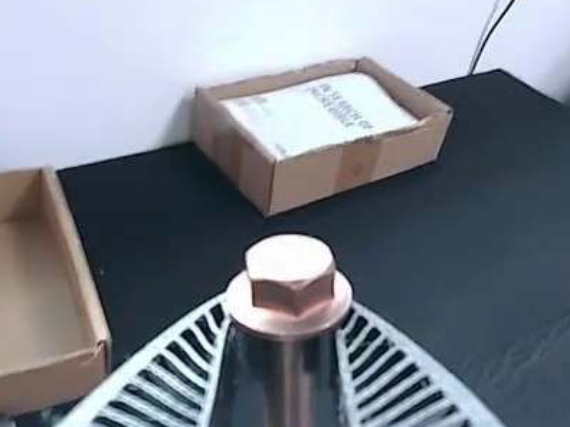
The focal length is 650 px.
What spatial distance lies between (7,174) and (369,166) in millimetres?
296

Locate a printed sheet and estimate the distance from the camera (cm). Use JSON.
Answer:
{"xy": [323, 130], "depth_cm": 58.5}

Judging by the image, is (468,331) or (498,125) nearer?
(468,331)

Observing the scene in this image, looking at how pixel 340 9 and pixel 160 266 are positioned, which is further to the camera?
pixel 340 9

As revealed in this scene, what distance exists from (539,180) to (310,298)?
627 millimetres

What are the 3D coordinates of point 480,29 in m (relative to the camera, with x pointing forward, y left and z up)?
(0.787, -0.240, 0.227)

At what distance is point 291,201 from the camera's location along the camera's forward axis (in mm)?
547

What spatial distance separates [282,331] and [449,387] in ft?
0.102

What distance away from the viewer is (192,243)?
1.599 ft

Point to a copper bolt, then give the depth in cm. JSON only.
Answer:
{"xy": [290, 364], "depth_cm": 11.8}

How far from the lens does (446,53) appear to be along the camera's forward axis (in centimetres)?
77.7

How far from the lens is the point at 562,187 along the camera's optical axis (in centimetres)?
67.9

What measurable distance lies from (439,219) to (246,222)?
0.179 metres

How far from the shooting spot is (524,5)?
2.626ft

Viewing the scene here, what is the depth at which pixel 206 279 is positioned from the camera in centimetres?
45.9

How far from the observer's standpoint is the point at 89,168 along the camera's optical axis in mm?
541

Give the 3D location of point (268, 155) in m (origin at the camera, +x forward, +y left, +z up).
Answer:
(0.516, 0.013, 0.045)

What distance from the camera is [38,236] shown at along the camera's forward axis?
1.536 ft

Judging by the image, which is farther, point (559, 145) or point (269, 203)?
point (559, 145)
